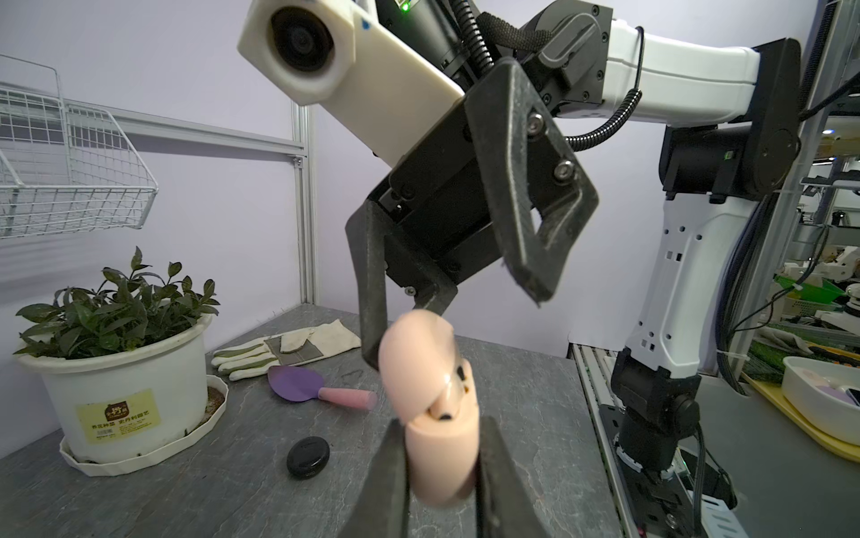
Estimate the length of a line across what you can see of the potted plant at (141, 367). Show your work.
Real size ≈ 19.7 cm
Endpoints: (99, 287), (178, 438)
Apparent size = √((178 - 99)² + (438 - 287)²) = 170 px
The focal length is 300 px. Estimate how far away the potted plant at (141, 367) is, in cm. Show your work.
Depth = focal length × real size / apparent size = 300 × 19.7 / 170 = 34.8 cm
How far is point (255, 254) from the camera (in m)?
0.711
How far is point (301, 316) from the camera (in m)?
0.772
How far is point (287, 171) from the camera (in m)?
0.778
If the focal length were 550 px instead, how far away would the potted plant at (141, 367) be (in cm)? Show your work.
Depth = focal length × real size / apparent size = 550 × 19.7 / 170 = 63.7 cm
